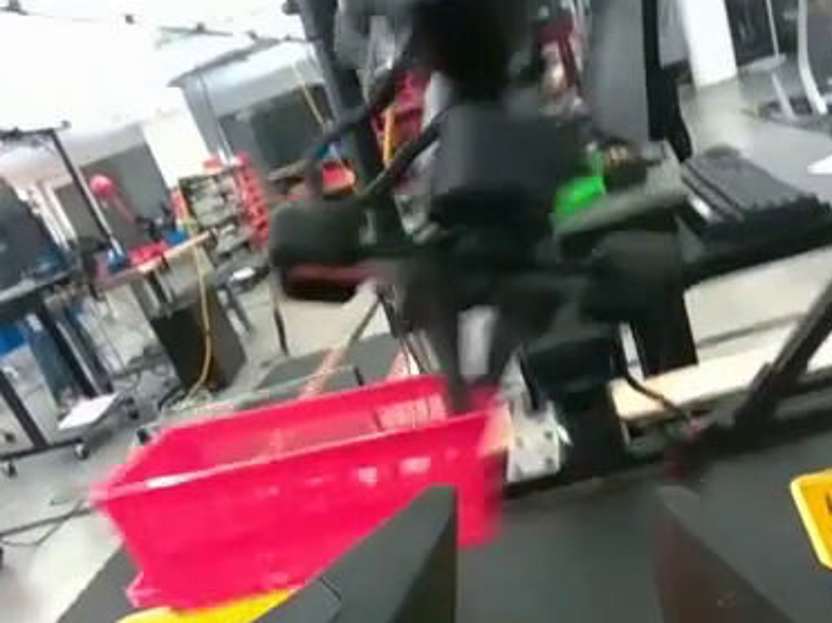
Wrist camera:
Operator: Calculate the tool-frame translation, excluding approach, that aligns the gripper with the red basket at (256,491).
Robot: left by 11.2 cm / down by 9.4 cm
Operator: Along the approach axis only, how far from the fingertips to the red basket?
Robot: 18.4 cm
